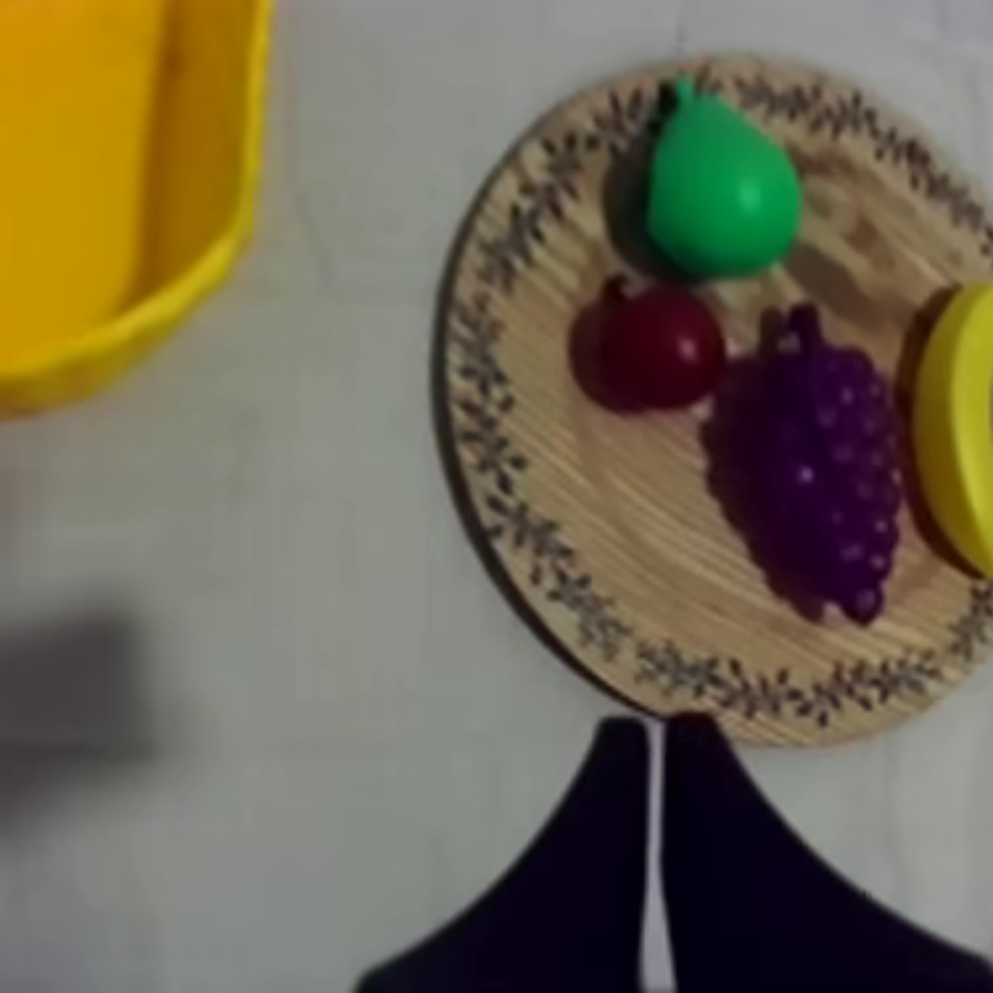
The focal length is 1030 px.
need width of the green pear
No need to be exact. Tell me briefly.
Maybe 69 mm.
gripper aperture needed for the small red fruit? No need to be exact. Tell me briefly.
50 mm wide.
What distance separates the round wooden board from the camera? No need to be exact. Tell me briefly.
Roughly 412 mm from the viewpoint.
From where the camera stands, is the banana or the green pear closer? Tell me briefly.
The green pear, by the look of it.
